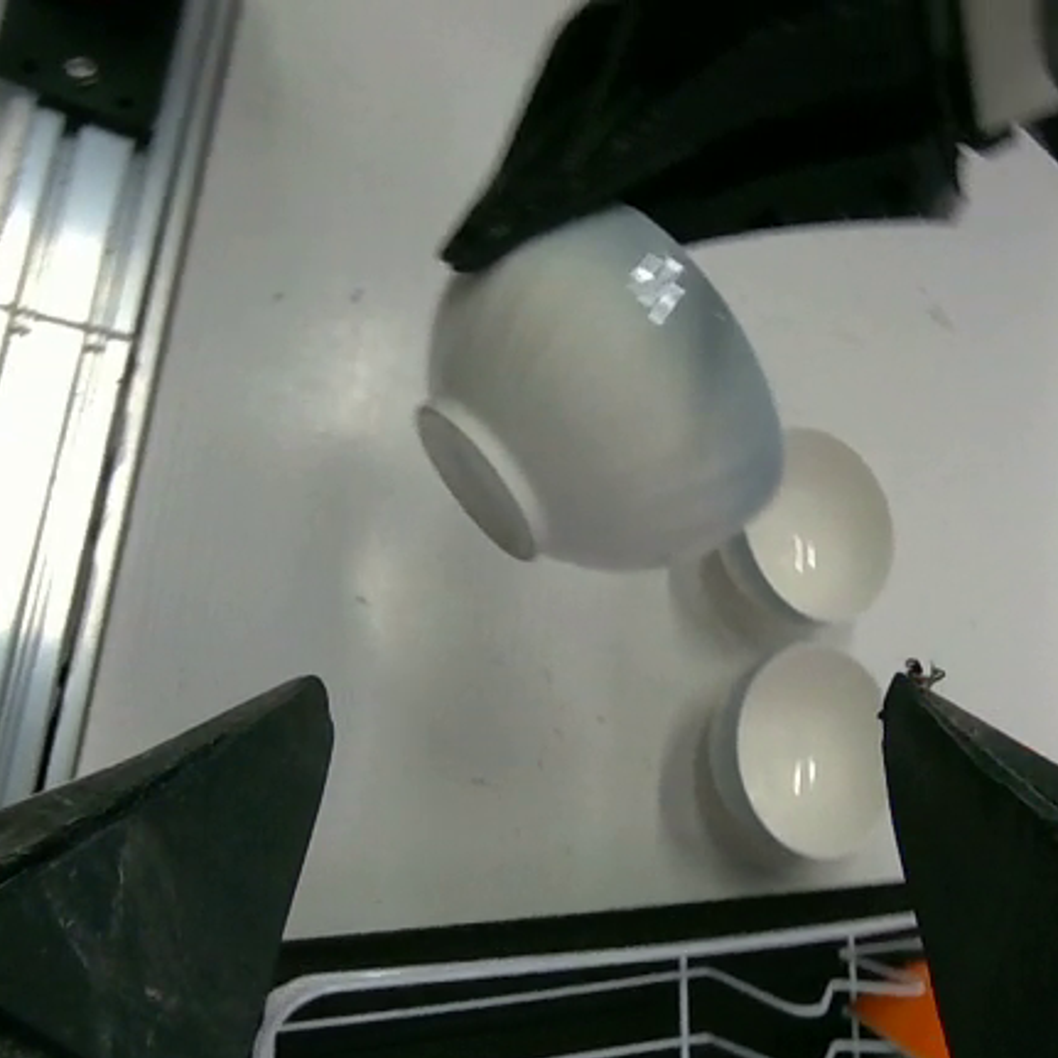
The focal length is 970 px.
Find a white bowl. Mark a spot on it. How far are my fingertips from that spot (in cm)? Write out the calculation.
Where the fingertips would meet: at (600, 703), depth ~ 14.9 cm
White bowl: at (597, 418), depth ~ 23.5 cm
Forward = object depth - fingertip depth = 23.5 - 14.9 = 8.6 cm
Right of the fingertips ~ -0.4 cm
Down from the fingertips ~ -5.9 cm
Straight-line distance = sqrt(forward**2 + right**2 + down**2) = sqrt(8.6**2 + (-0.4)**2 + (-5.9)**2) = 10.4 cm
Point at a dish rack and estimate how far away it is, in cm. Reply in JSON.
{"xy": [718, 1056], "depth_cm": 46.4}
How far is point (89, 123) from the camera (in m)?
0.455
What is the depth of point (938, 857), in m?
0.120
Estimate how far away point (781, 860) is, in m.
0.568
